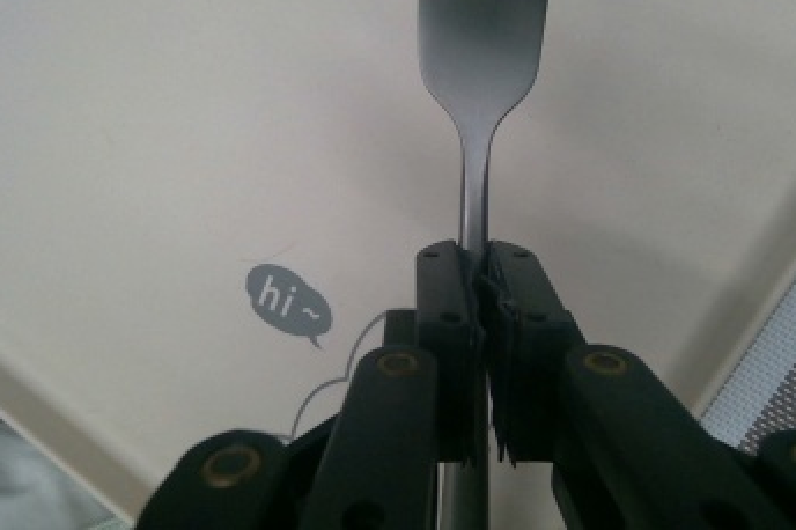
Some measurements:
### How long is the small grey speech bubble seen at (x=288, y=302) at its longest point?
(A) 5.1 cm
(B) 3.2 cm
(B)

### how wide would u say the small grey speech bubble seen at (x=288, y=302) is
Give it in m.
0.018 m

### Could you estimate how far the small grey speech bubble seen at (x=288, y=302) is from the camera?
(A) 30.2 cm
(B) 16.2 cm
(B)

